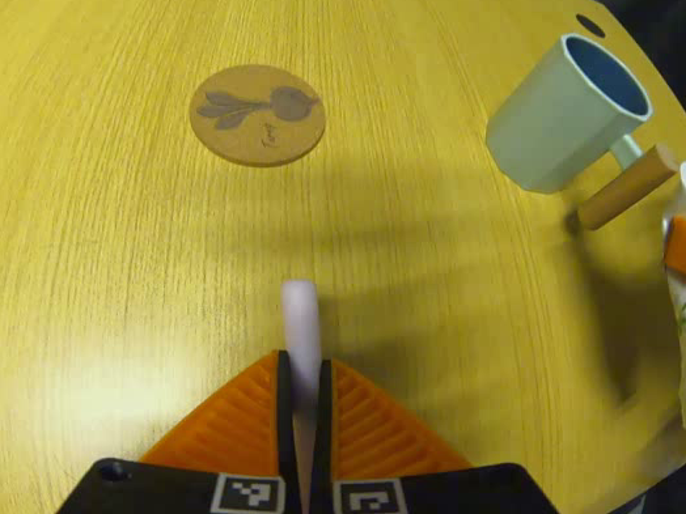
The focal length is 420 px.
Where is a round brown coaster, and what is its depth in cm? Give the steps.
Pixel: (258, 114)
Endpoints: (190, 115), (325, 115)
Apparent size = 325 - 190 = 135 px
Physical size ~ 8.2 cm
Distance from the camera = focal length * physical size / apparent size = 420 * 8.2 / 135 = 25.5 cm
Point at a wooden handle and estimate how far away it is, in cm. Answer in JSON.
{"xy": [626, 187], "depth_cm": 18.3}
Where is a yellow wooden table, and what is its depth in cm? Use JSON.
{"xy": [24, 190], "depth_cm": 19.2}
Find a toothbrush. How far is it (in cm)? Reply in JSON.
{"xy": [301, 323], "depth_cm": 14.1}
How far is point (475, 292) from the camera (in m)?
0.210
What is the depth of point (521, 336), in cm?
20.0
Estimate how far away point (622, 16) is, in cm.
49.9
